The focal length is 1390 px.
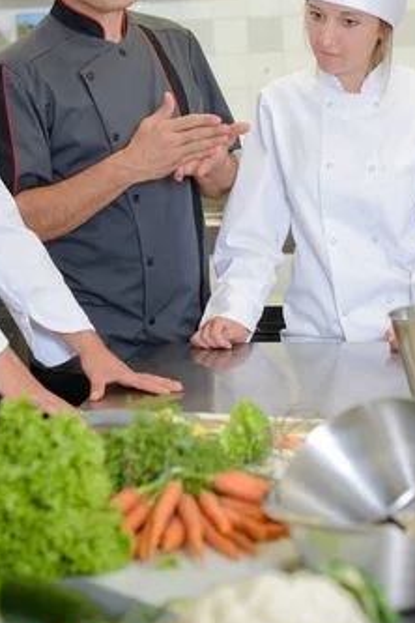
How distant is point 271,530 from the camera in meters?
1.56

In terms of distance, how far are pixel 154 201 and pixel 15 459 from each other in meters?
1.62

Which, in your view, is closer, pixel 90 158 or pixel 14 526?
pixel 14 526

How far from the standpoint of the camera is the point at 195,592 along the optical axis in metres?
1.44

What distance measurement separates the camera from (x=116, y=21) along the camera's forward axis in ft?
10.3

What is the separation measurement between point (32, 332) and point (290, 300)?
65cm

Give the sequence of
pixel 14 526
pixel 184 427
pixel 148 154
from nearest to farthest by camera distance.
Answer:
pixel 14 526, pixel 184 427, pixel 148 154

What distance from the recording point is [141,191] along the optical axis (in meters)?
3.06

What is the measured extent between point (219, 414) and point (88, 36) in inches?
47.6

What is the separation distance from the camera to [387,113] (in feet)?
9.43

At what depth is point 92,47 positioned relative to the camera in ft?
10.2

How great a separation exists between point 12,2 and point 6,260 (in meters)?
3.05

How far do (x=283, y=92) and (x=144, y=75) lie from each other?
0.36 metres

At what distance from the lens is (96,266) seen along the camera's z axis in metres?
3.07

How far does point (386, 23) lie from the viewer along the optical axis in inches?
114

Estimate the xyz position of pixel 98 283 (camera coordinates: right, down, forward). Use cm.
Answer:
(-24, -6, 305)

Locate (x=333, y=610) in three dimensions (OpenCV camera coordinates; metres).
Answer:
(0.09, 0.22, 1.04)

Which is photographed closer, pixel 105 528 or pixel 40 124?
pixel 105 528

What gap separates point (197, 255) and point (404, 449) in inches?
67.0

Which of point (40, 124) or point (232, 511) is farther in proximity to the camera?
point (40, 124)

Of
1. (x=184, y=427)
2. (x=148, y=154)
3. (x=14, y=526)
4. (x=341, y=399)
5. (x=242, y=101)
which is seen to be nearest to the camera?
(x=14, y=526)

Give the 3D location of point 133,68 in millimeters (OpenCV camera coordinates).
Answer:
(-168, -553, 3140)

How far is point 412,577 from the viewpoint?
132cm
